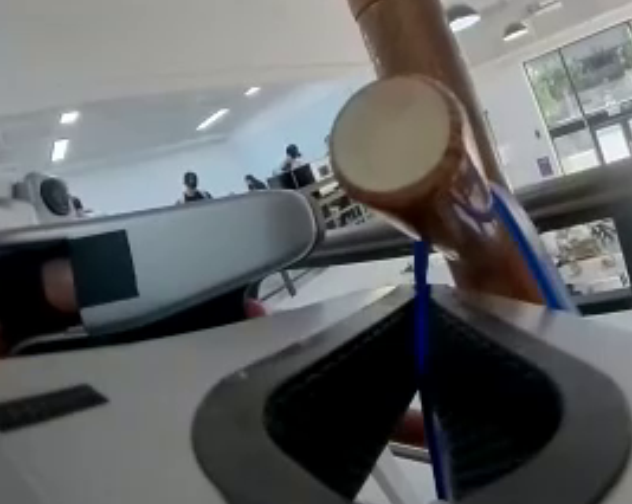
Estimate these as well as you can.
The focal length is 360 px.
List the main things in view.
A brown wooden post with a peg, a blue cord, grey and black gripper parts, ceiling lights, windows, and a few people in the background.
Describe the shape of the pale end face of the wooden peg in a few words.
Round and flat
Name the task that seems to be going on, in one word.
Hanging
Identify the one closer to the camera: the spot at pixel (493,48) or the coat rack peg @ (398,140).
coat rack peg @ (398,140)
